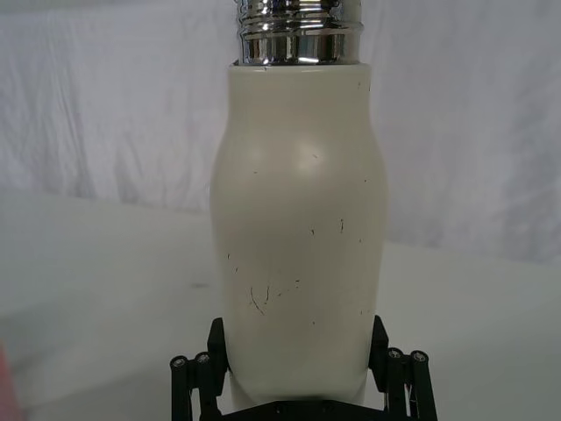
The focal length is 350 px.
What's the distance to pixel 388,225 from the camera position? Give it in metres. It's about 0.498 m away.
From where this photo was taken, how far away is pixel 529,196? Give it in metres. Looks like 0.424 m.
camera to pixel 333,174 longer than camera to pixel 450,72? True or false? false
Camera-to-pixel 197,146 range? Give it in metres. Estimated at 0.558 m.
